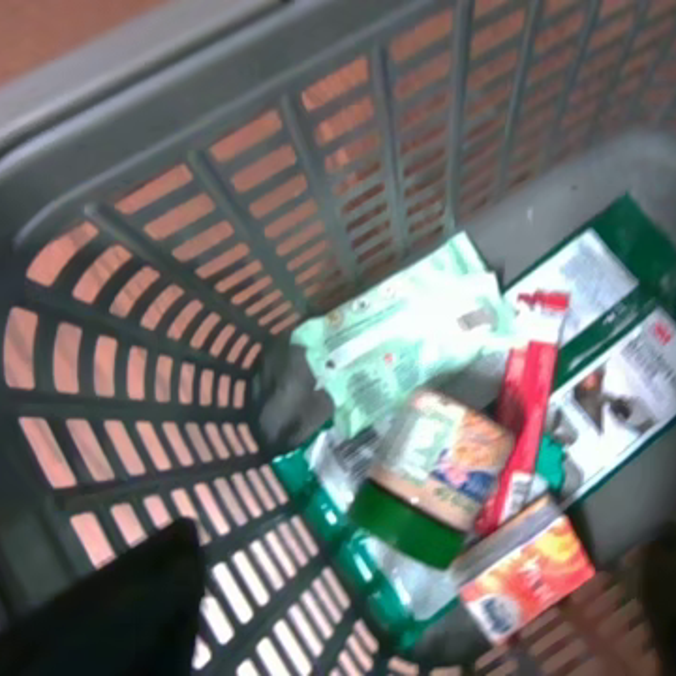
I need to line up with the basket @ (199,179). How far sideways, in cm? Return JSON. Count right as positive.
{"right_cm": -7.5}
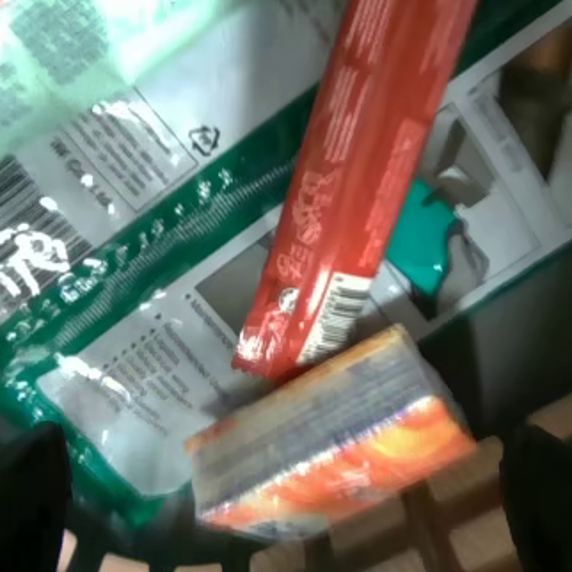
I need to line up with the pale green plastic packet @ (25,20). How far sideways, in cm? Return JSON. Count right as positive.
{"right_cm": -5.7}
